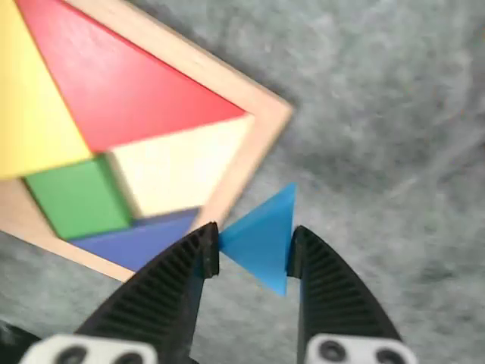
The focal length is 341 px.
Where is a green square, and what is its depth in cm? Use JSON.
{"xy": [76, 197], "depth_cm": 15.3}
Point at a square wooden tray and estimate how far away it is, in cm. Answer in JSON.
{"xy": [270, 122], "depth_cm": 13.5}
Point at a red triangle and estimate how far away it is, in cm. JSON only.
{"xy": [122, 84], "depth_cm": 13.1}
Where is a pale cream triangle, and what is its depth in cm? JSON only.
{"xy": [183, 170], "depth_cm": 15.3}
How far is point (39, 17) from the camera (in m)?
0.120
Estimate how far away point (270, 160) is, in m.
0.152
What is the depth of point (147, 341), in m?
0.077
